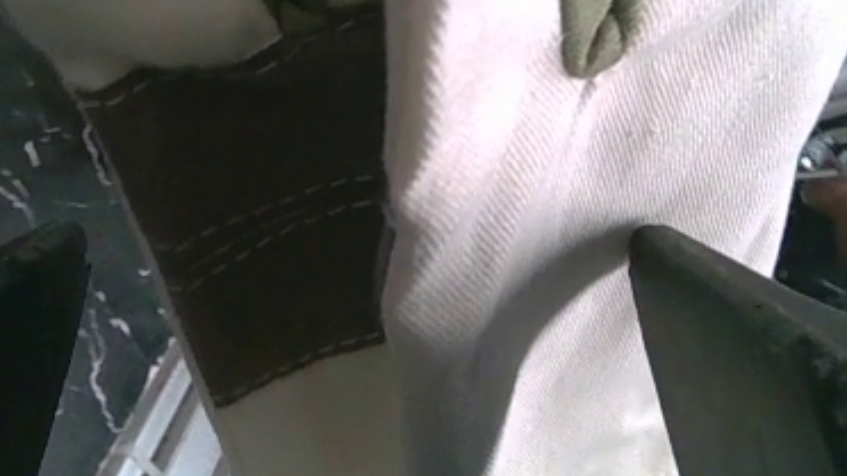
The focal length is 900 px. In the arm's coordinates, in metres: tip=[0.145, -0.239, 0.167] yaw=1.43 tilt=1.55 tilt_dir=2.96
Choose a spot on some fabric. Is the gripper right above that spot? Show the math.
Fabric: at (451, 151)
Spot straight below the gripper: (356, 242)
Gap right in the image ≈ -0.037 m (measured parallel to the ground, though from here the point appears right of the landing spot)
Gap up in the image ≈ -0.017 m (measured parallel to the ground, though from here the point appears above the landing spot)
Image right, in the arm's axes = (cos(yaw), sin(yaw)) = (cos(1.43), sin(1.43)) = (0.140, 0.990)
Image up, in the arm's axes = (-sin(yaw), cos(yaw)) = (-0.990, 0.140)
Move = gap right × image right + gap up × image up = -0.037 × (0.140, 0.990) + (-0.017) × (-0.990, 0.140) = (0.012, -0.039) m
New position = tip + move = (0.145, -0.239) + (0.012, -0.039) = (0.157, -0.278) m
Length of the move = √(0.012² + (-0.039)²) = 0.041 m
Lined up (within 0.02 m)? 0.041 ≥ 0.02, so no
